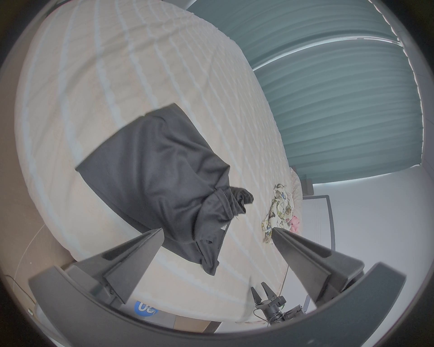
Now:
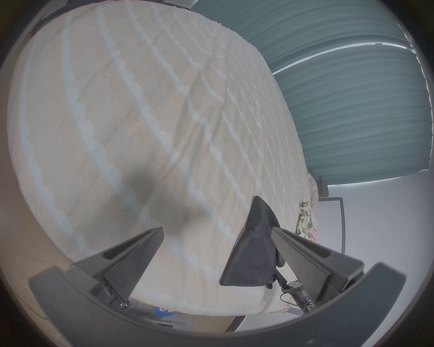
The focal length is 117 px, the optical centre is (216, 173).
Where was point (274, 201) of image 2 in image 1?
[217, 141]
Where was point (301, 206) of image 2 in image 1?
[276, 187]
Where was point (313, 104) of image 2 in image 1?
[293, 98]
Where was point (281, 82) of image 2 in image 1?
[261, 78]
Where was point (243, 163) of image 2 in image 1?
[163, 75]
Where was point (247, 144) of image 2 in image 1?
[177, 70]
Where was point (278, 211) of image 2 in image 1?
[226, 159]
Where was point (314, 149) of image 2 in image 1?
[296, 145]
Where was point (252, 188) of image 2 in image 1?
[171, 99]
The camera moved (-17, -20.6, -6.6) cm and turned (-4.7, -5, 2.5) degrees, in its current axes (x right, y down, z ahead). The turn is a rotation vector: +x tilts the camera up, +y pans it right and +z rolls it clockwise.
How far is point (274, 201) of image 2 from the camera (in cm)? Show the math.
Same point in image 1: (217, 141)
Lens distortion: too large to triangulate
Depth: about 36.6 cm
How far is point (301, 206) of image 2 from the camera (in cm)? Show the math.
Same point in image 1: (276, 187)
Lens distortion: too large to triangulate
Depth: about 66.9 cm
